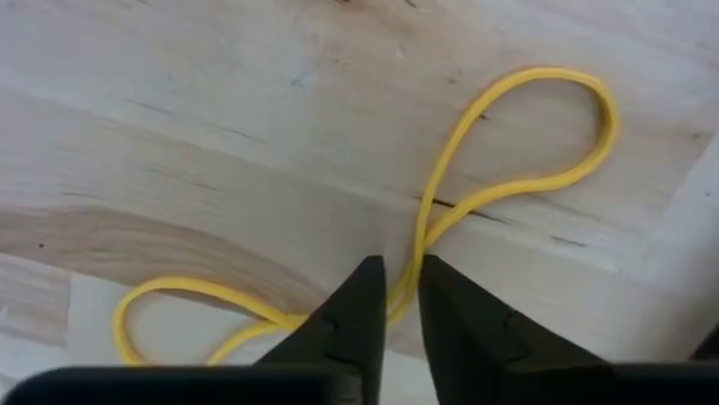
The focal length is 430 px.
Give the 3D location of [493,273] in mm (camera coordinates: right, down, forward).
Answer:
(36, 19, 113)

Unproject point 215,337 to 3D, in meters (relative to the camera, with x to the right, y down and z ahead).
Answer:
(-0.041, 0.038, 0.121)

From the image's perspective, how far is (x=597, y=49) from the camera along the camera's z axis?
3.48 inches

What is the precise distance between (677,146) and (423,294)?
6.9 cm

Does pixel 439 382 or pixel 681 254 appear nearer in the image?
pixel 439 382

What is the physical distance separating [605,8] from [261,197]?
0.277 ft

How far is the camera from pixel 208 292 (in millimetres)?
113

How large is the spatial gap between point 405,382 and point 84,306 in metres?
0.09

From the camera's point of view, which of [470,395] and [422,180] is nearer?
[470,395]

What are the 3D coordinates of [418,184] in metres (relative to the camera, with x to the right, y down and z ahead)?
(0.014, -0.004, 0.101)

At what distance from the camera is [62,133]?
9.5 cm

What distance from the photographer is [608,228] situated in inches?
4.24

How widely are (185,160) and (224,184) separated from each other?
0.40 inches

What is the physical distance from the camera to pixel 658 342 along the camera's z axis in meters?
0.12

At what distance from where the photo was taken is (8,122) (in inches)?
3.71

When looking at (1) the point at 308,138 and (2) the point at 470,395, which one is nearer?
(2) the point at 470,395

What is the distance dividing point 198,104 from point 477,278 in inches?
3.20

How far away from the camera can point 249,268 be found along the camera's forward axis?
0.366ft

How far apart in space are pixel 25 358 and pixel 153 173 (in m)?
0.08

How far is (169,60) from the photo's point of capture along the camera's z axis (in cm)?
8.9

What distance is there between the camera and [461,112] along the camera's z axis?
0.309 feet
